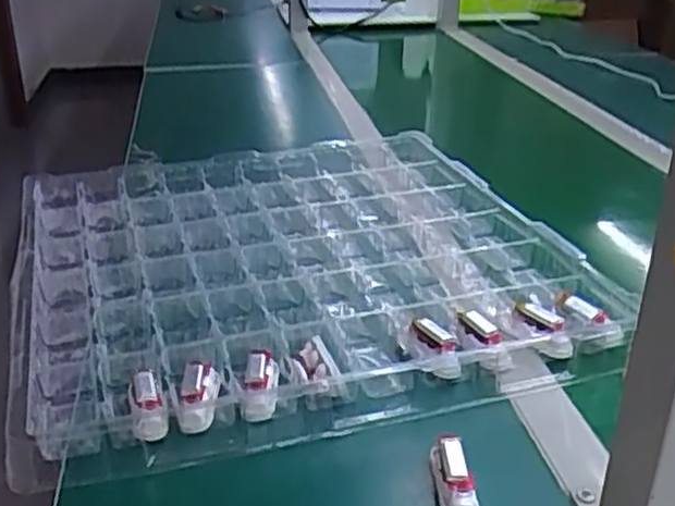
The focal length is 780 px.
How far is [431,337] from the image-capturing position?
560 millimetres

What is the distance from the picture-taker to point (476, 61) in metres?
1.62

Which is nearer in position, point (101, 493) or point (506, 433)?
point (101, 493)

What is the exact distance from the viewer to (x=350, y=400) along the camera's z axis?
1.752ft

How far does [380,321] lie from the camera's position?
60.6 cm

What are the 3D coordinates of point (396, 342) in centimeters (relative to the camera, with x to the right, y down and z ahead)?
(4.5, 6.8, 59.4)

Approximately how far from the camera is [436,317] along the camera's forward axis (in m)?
0.60

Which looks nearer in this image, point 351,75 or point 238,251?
point 238,251

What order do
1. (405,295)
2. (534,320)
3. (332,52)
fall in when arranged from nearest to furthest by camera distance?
1. (534,320)
2. (405,295)
3. (332,52)

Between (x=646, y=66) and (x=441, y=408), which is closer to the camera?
(x=441, y=408)

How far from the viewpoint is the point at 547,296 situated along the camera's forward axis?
625 mm

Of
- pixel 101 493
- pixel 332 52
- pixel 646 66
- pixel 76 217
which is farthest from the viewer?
pixel 332 52

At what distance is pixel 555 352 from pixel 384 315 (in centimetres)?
13.0

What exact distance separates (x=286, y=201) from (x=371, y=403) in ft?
1.19

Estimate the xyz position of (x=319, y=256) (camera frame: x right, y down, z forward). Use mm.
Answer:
(-17, 3, 745)

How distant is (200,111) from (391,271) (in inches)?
30.68

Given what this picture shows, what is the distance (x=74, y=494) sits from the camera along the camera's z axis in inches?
18.22

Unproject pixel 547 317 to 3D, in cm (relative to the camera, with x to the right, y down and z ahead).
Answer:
(15.8, 4.9, 59.2)

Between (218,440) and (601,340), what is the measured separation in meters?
0.29

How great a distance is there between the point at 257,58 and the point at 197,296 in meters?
1.60

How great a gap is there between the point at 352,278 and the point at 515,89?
2.961ft

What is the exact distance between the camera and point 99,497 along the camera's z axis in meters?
0.46

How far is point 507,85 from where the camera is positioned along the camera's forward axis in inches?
58.96
